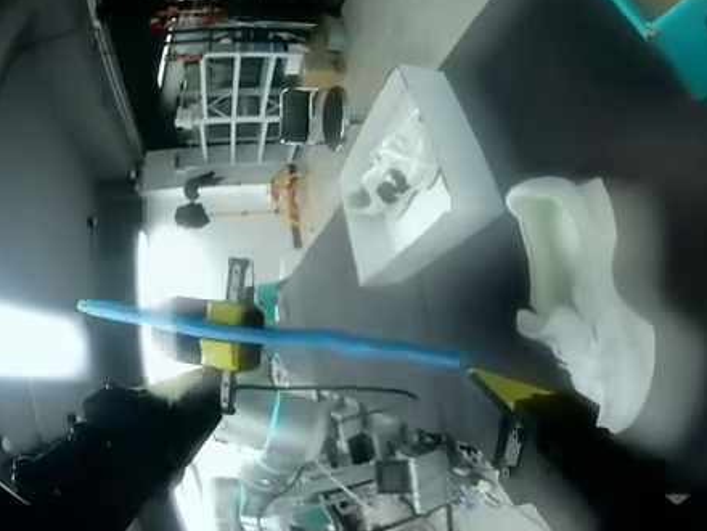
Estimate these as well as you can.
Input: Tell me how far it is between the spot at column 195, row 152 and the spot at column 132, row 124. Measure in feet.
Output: 3.7
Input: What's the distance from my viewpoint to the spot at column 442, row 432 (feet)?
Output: 2.2
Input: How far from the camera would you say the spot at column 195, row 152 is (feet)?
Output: 15.3
